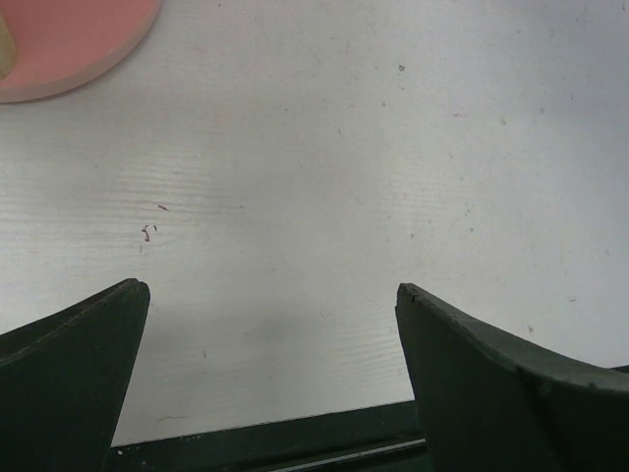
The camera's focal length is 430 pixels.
I'm wondering how far the surface at (149, 252) is from the surface at (11, 196). (Unit: centimetres)
7.0cm.
The surface at (74, 79) vs the surface at (184, 415): is the first one nearer the camera?
Yes.
Compare the depth of the surface at (249, 360) and the surface at (11, 196). Which is farther?
The surface at (249, 360).
Relative to the camera, is the surface at (430, 389) farther off than the surface at (149, 252)?
No.
Depth of the surface at (56, 159) from the viewer? (Unit: centimetres)
20.3cm.
Find the distance between the surface at (184, 415) and the surface at (56, 159). (Unit: centimetres)
14.8cm.
Tell me the distance between the surface at (74, 79) and the surface at (430, 389). (Unit: centimetres)
19.7cm.
